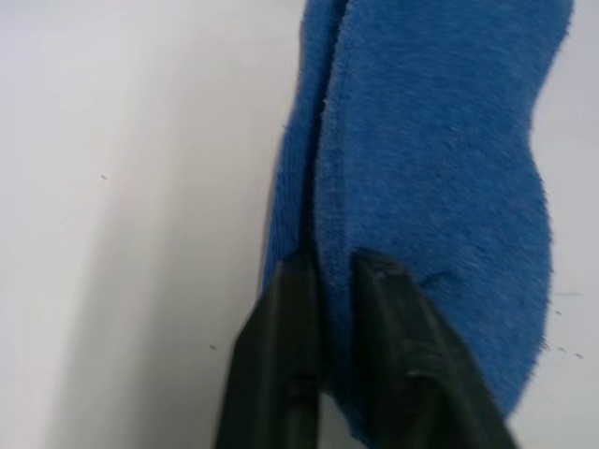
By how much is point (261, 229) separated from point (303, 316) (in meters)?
0.047

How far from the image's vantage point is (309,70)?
0.385ft

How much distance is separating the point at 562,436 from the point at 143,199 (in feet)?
0.428

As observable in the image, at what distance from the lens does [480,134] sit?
0.110 metres

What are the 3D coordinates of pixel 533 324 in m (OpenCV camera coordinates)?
(0.062, 0.027, 0.097)

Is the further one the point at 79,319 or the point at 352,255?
the point at 79,319

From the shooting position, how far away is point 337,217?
85 mm

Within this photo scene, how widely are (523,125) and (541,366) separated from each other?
0.232 feet

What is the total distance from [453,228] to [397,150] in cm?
2.6

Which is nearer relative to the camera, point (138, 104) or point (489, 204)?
point (489, 204)

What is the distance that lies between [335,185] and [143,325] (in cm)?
6.5

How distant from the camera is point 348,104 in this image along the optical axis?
10.1 centimetres

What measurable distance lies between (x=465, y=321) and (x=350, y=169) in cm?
4.8

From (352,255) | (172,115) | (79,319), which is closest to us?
(352,255)

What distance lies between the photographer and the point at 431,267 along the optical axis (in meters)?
0.095

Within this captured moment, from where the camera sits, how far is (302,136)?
10.9 cm

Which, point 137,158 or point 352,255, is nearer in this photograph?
point 352,255

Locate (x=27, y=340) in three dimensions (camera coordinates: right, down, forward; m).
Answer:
(-0.074, 0.033, 0.101)

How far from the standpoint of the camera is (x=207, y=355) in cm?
9.8

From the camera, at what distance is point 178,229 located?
113 mm

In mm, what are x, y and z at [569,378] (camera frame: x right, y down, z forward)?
(69, 40, 93)

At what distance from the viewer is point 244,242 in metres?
0.108

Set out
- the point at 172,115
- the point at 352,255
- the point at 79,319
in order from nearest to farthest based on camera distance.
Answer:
the point at 352,255, the point at 79,319, the point at 172,115
